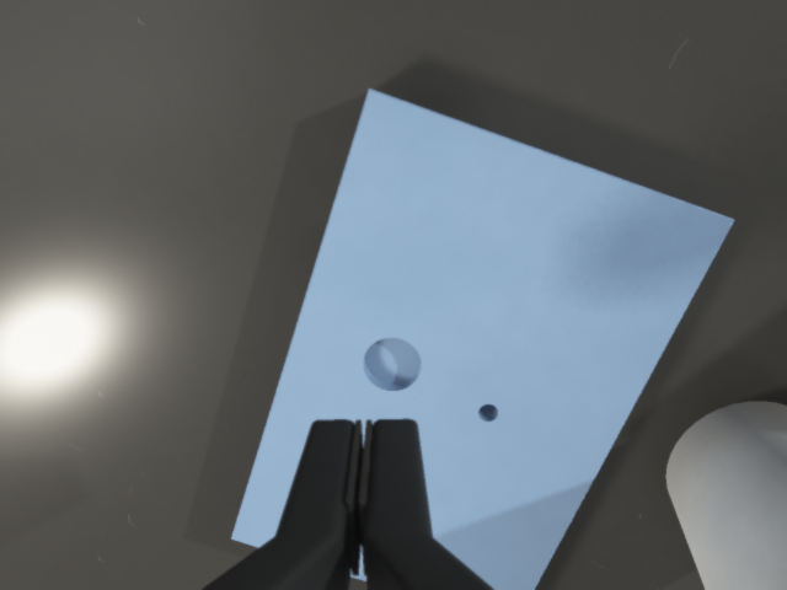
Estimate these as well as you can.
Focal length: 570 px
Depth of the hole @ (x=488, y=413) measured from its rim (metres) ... 0.006
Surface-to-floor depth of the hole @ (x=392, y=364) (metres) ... 0.005
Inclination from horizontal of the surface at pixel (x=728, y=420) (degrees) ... 82
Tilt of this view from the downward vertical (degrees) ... 18
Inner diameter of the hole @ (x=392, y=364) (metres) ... 0.019
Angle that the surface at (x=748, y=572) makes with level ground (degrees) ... 82
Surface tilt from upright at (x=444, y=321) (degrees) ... 90
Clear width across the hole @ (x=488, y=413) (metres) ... 0.006
